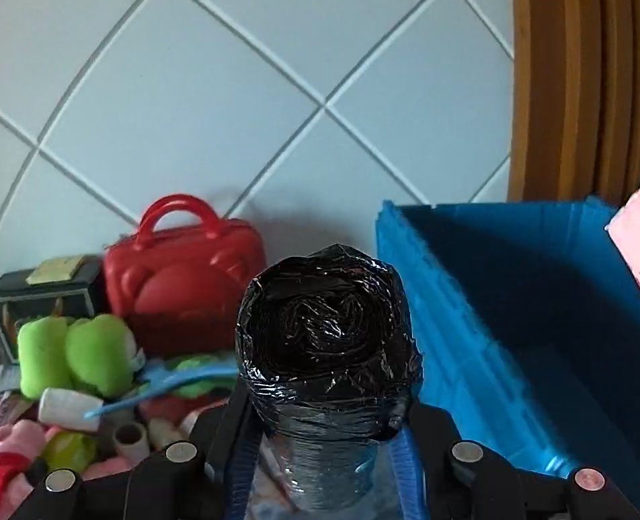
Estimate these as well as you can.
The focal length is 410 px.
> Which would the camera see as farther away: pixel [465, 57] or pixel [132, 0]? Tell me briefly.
pixel [465, 57]
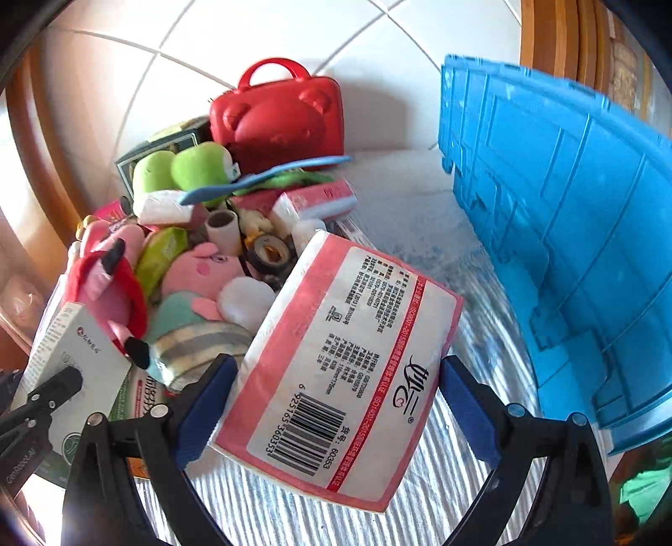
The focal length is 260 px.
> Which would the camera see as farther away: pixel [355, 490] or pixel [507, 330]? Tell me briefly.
pixel [507, 330]
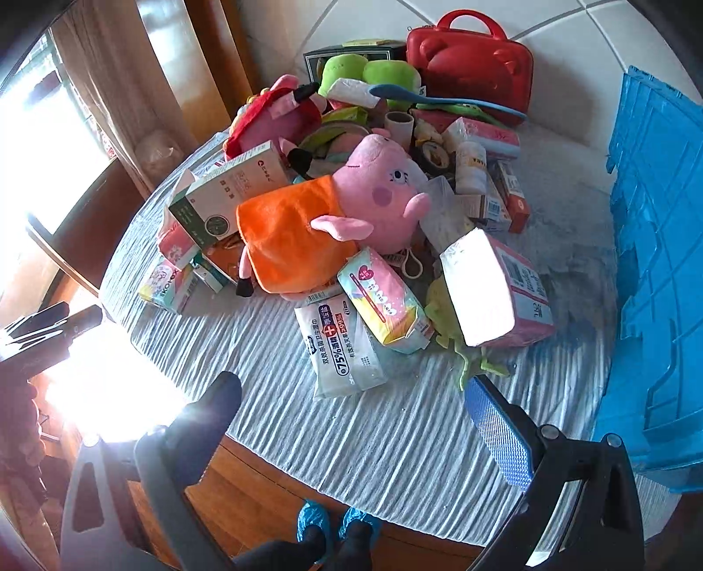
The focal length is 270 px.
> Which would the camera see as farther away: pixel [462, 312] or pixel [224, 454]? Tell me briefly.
pixel [224, 454]
